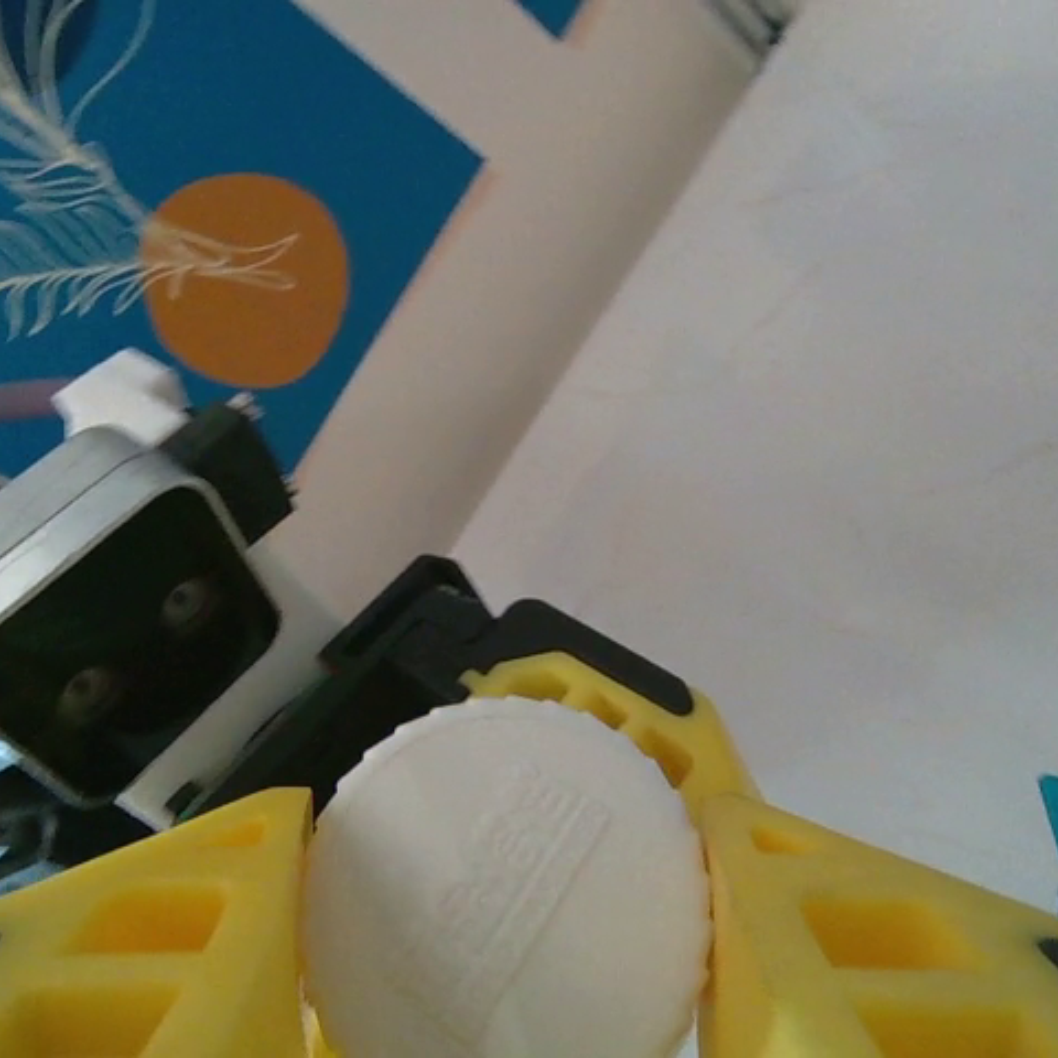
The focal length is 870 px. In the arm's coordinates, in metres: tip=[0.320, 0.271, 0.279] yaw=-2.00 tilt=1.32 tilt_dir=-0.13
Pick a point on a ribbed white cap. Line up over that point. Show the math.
Ribbed white cap: pixel (510, 893)
Spot straight below the gripper: (512, 838)
Gap right in the image ≈ 0.007 m
Gap up in the image ≈ -0.009 m
Image right, in the arm's axes = (cos(yaw), sin(yaw)) = (cos(-2.00), sin(-2.00)) = (-0.416, -0.909)
Image up, in the arm's axes = (-sin(yaw), cos(yaw)) = (0.909, -0.416)
Move = gap right × image right + gap up × image up = 0.007 × (-0.416, -0.909) + (-0.009) × (0.909, -0.416) = (-0.011, -0.003) m
New position = tip + move = (0.320, 0.271) + (-0.011, -0.003) = (0.309, 0.268) m
Length of the move = √((-0.011)² + (-0.003)²) = 0.011 m
Lined up to begin with (within 0.02 m)? 0.011 < 0.02, so yes
